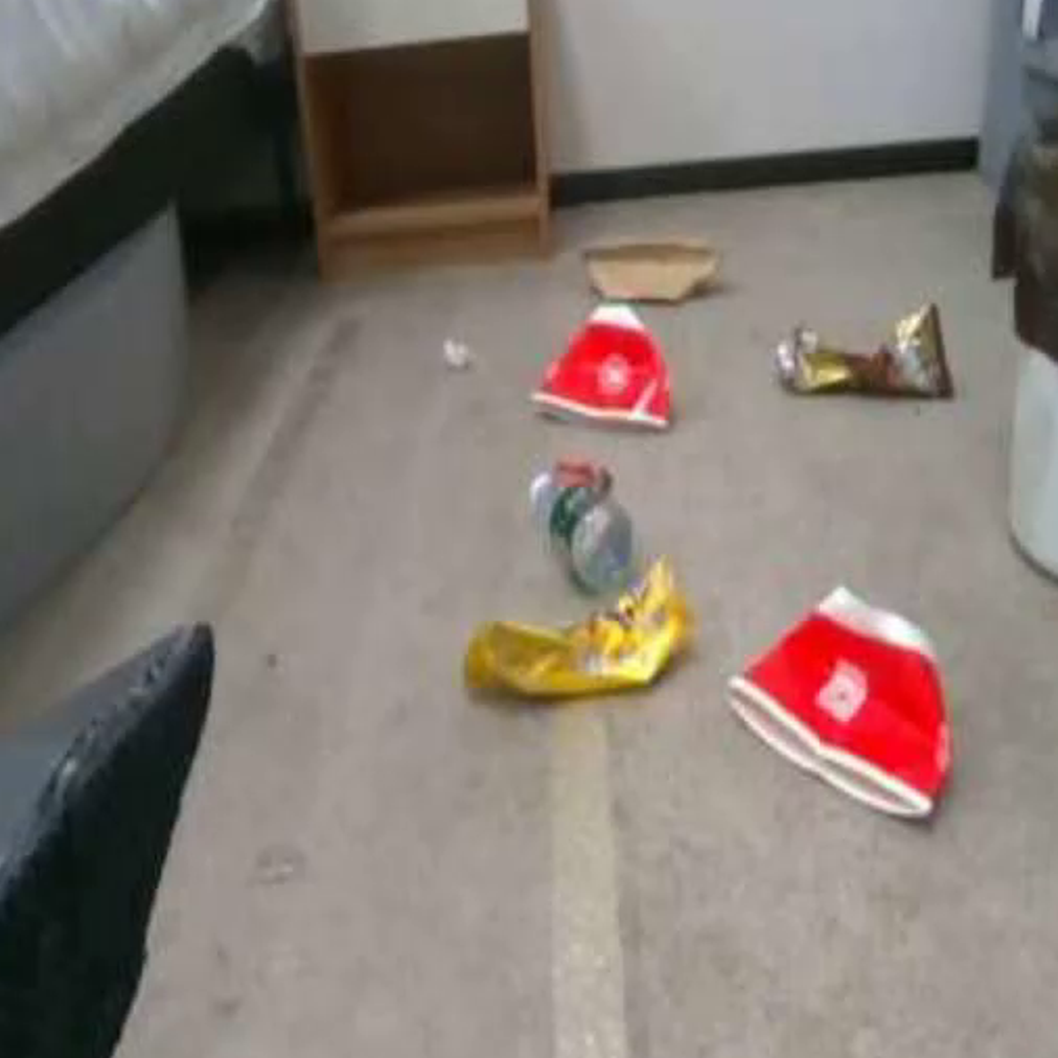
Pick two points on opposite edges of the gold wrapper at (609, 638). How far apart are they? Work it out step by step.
Real size ≈ 17.4 cm
Edge pixels: (473, 689), (690, 609)
Size in the image = √((690 − 473)² + (689 − 609)²) = 231 px
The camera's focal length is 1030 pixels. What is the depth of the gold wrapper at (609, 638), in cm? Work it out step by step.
Distance from the camera = focal length × real size / size in the image = 1030 × 17.4 / 231 = 77.6 cm
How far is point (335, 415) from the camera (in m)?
1.253
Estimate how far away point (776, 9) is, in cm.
183.2
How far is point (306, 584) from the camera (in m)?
0.941
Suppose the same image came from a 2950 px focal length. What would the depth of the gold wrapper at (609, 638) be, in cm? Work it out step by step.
Distance from the camera = focal length × real size / size in the image = 2950 × 17.4 / 231 = 222.2 cm
